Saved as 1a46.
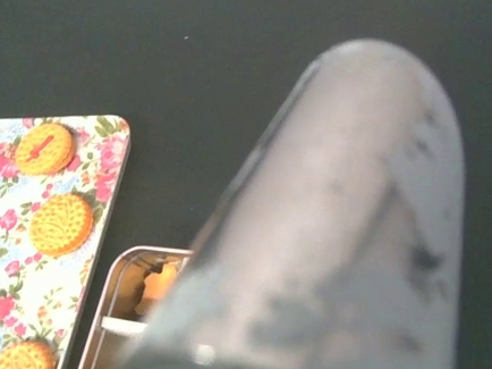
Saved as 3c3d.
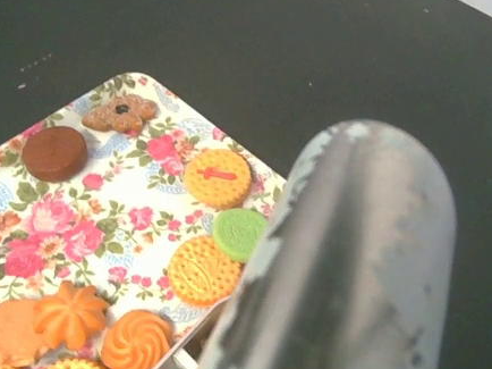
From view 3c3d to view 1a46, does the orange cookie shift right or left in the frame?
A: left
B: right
A
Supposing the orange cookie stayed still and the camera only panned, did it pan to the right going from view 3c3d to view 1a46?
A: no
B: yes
B
